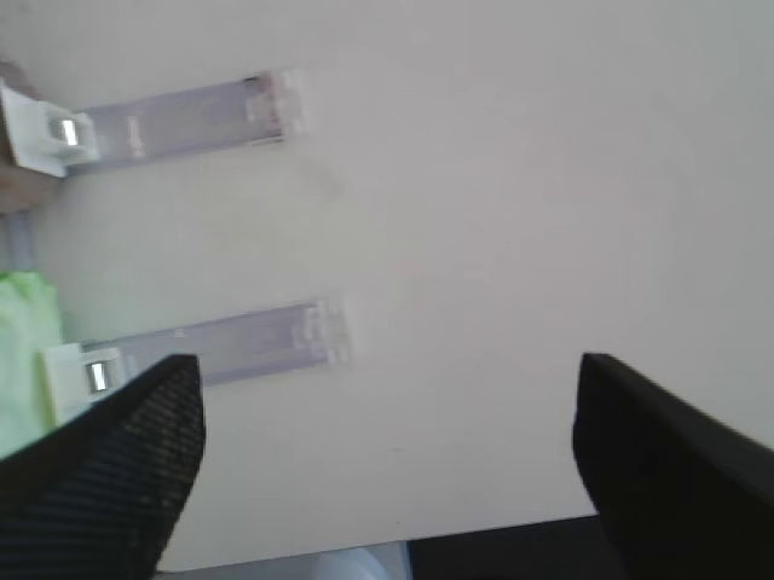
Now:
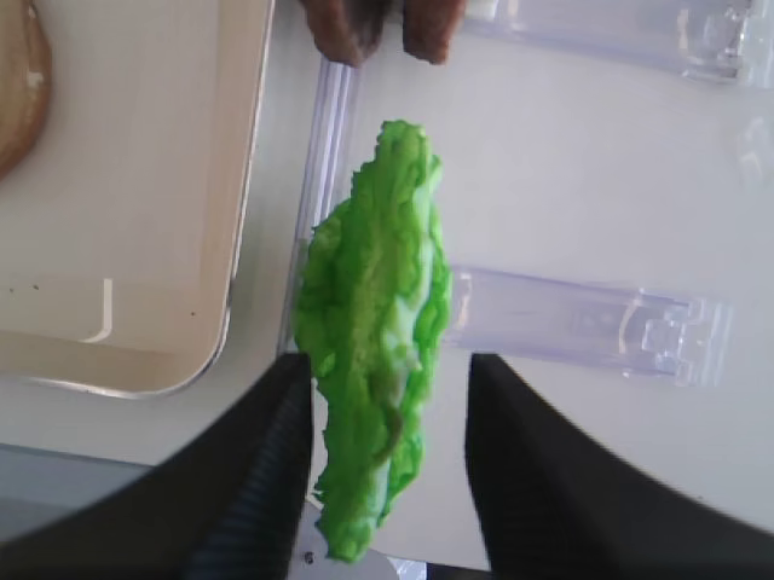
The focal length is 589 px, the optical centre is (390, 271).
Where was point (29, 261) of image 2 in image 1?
out of view
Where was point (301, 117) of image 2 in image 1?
out of view
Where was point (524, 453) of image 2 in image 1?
on the gripper
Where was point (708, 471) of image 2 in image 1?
[388, 425]
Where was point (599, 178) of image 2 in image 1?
[217, 237]
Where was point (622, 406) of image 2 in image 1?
[301, 397]
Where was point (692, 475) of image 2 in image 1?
[377, 432]
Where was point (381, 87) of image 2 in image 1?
[43, 232]
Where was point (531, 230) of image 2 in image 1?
[183, 291]
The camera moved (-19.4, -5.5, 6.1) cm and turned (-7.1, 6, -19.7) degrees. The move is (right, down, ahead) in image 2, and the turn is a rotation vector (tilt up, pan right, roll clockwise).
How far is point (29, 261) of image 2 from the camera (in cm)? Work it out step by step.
In image 1: out of view, so can't triangulate
Depth: about 23.3 cm
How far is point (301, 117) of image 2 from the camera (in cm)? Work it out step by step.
In image 1: out of view, so can't triangulate
Depth: about 23.5 cm
